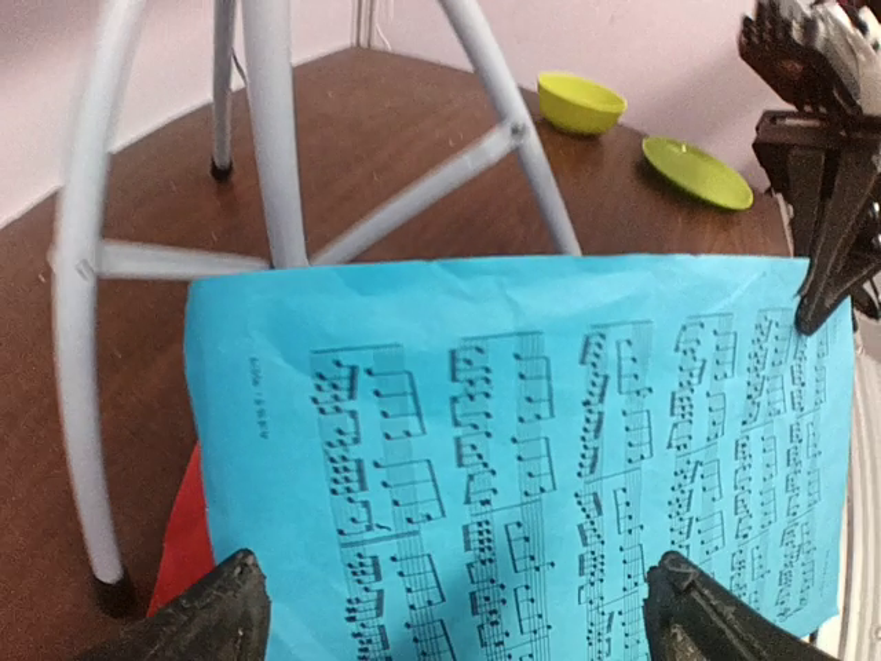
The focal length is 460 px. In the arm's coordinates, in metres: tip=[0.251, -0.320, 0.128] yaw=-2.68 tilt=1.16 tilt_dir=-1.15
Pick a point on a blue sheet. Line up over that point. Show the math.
Blue sheet: at (457, 453)
Spot straight below the gripper: (443, 609)
Gap right in the picture ≈ 0.000 m
Gap up in the picture ≈ 0.037 m
Picture right, in the arm's axes = (cos(yaw), sin(yaw)) = (cos(-2.68), sin(-2.68)) = (-0.895, -0.445)
Picture up, in the arm's axes = (-sin(yaw), cos(yaw)) = (0.445, -0.895)
Move = gap right × picture right + gap up × picture up = 0.000 × (-0.895, -0.445) + 0.037 × (0.445, -0.895) = (0.016, -0.033) m
Goal = tip + move = (0.251, -0.320) + (0.016, -0.033) = (0.267, -0.353) m
Length of the move = √(0.016² + (-0.033)²) = 0.037 m
Already lined up (within 0.02 m)? 0.037 ≥ 0.02, so no
